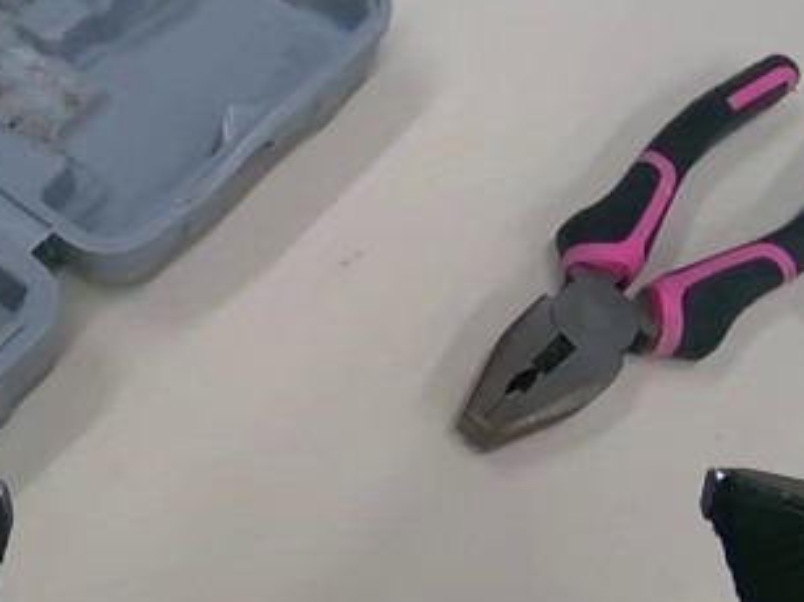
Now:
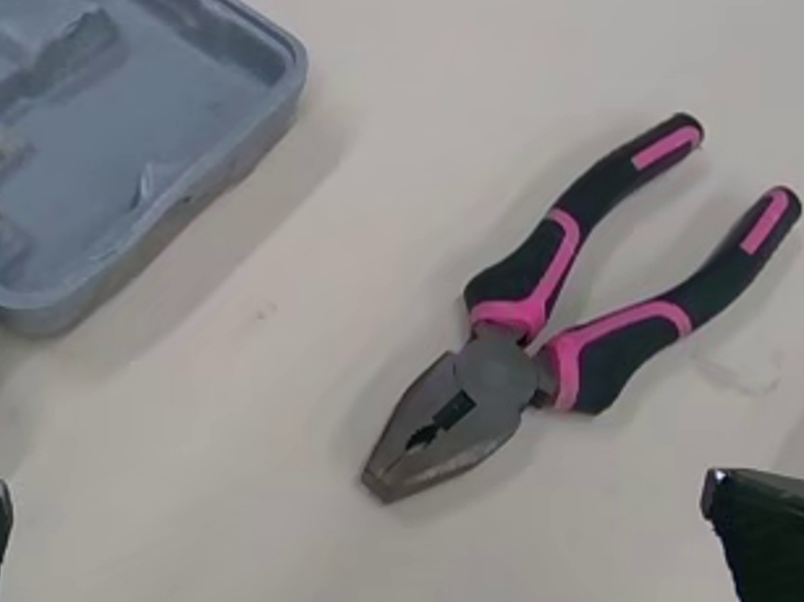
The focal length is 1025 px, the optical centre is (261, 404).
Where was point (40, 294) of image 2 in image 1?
[122, 238]
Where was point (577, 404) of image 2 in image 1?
[680, 348]
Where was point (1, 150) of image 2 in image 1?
[76, 95]
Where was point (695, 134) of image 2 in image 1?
[791, 75]
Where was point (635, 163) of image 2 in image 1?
[730, 104]
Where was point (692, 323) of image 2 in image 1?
[797, 266]
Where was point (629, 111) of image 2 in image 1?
[723, 52]
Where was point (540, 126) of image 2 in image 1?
[628, 71]
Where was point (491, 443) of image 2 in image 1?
[592, 389]
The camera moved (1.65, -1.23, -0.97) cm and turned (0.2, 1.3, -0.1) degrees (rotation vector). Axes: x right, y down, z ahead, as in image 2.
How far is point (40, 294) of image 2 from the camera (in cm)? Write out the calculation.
Same point in image 1: (122, 238)
Lens distortion: small
Corrected for the turn = (122, 238) rotated by (-0.2, -1.3, 0.1) degrees = (99, 241)
Shift in x = 99 - 40 = 59 px
Pixels from centre = 99 - 261 = -162 px
Depth = (focal length * move right - pixels from centre * move ahead) / shift = (1025 * 1.65 - (-162) * (-0.97)) / 59 = (1691.25 - 157.14) / 59 = 1534.11 / 59 = 26.0 cm
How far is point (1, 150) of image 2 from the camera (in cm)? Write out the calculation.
Same point in image 1: (76, 95)
Lens distortion: small
Corrected for the turn = (76, 95) rotated by (-0.2, -1.3, 0.1) degrees = (53, 97)
Shift in y = 97 - 150 = -53 px
Pixels from centre = 97 - 404 = -307 px
Depth = (focal length * move down - pixels from centre * move ahead) / shift = (1025 * (-1.23) - (-307) * (-0.97)) / (-53) = (-1260.75 - 297.79) / (-53) = -1558.54 / (-53) = 29.4 cm
